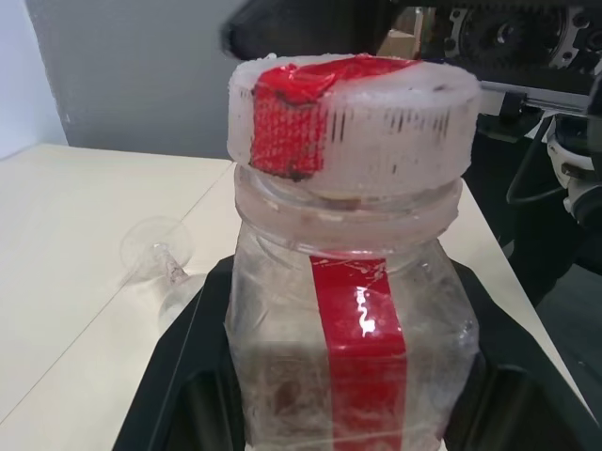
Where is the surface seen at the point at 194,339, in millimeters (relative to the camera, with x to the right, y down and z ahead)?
(-18, 19, 62)

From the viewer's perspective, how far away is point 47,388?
0.258 m

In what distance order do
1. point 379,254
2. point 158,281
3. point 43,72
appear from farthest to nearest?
point 43,72 > point 158,281 > point 379,254

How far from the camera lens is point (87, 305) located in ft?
1.071

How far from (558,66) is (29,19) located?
84.1 centimetres

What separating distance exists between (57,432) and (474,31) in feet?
1.007

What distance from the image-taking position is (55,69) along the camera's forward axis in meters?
0.687

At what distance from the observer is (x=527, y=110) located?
0.107 meters

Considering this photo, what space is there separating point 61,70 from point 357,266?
0.833 m

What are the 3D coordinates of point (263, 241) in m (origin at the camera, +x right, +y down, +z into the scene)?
(-0.006, 0.002, 0.064)

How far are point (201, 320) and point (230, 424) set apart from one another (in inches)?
0.72

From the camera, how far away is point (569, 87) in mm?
100

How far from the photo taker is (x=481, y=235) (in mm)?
439

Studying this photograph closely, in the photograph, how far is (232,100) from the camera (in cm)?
6.3

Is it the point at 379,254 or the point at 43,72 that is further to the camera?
the point at 43,72

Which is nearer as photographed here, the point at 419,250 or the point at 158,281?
the point at 419,250

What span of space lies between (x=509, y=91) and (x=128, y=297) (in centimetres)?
33.2

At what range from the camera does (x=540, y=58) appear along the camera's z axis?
102 mm

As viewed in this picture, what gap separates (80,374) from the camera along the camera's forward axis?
0.879 feet

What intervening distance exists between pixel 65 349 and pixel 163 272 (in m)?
0.103

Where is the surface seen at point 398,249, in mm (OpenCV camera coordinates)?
(16, 4, 61)

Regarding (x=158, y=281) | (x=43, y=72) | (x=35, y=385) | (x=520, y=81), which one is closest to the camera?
(x=520, y=81)

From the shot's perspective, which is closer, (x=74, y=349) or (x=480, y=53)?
(x=480, y=53)
